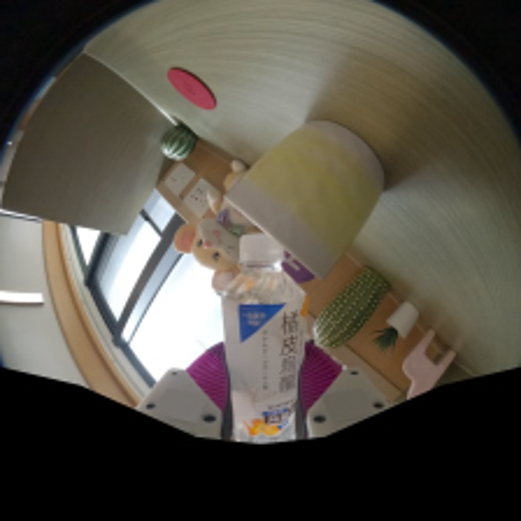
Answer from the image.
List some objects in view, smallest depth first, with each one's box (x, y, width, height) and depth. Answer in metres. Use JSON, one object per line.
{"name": "yellow and white cup", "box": [226, 121, 158, 158], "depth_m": 0.102}
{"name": "small white potted plant", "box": [374, 302, 45, 49], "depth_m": 0.303}
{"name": "green cactus", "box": [314, 267, 77, 82], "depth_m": 0.345}
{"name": "plush mouse toy", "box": [174, 160, 86, 133], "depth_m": 0.398}
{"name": "green cactus", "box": [160, 123, 38, 37], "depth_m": 0.416}
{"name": "white power socket", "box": [184, 179, 28, 40], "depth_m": 0.526}
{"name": "white power socket", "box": [165, 163, 30, 35], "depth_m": 0.547}

